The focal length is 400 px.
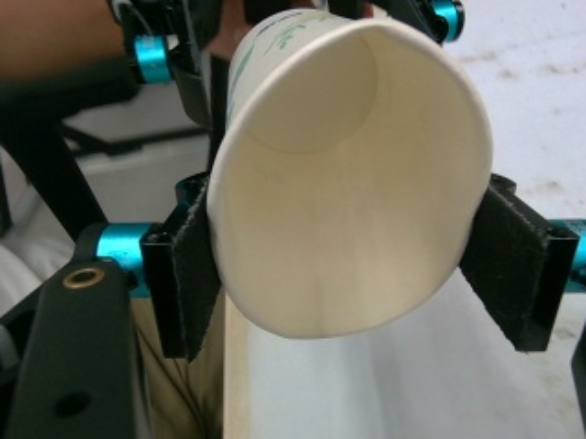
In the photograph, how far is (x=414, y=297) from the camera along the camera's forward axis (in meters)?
0.106

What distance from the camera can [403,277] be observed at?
111 millimetres

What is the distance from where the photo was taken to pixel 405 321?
0.214m

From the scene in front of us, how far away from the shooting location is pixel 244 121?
0.074 meters

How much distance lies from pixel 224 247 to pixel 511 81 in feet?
1.144

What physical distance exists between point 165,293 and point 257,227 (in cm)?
4.0

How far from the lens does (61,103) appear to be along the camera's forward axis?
37.9 cm

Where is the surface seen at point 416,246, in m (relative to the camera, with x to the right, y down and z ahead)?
(0.035, 0.008, 0.111)

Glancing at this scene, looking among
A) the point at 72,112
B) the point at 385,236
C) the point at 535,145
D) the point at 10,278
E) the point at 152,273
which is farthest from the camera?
the point at 72,112

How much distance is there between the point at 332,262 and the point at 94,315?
0.070 metres

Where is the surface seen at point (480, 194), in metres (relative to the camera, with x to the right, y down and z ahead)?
(0.046, -0.006, 0.095)

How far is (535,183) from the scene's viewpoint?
259 mm

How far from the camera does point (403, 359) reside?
200 millimetres

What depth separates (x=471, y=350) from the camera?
0.644 feet

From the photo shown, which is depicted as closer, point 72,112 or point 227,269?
point 227,269

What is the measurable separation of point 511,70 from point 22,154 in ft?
1.591

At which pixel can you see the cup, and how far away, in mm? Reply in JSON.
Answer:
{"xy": [352, 192], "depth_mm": 135}

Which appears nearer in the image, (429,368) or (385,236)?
(385,236)
